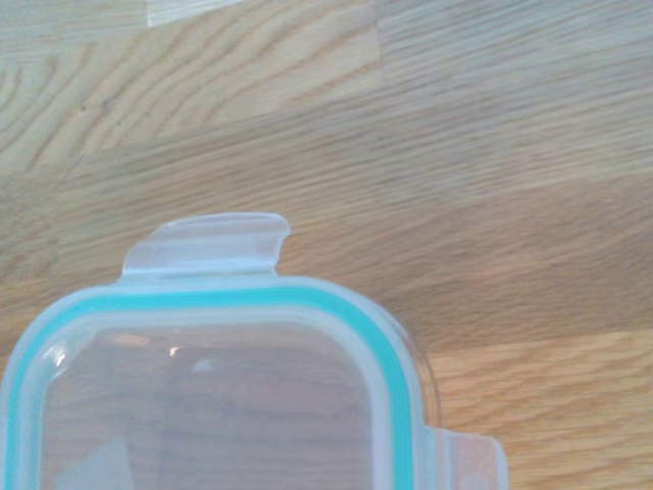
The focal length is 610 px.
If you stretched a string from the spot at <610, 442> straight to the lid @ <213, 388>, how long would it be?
13.9 centimeters.
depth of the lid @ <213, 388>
23.3 centimeters.
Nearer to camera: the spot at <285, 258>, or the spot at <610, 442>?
The spot at <610, 442>.
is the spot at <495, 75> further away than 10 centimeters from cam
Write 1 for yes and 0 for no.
1
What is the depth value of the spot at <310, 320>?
22.8 centimeters.
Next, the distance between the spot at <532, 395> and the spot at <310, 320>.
8.1 centimeters.
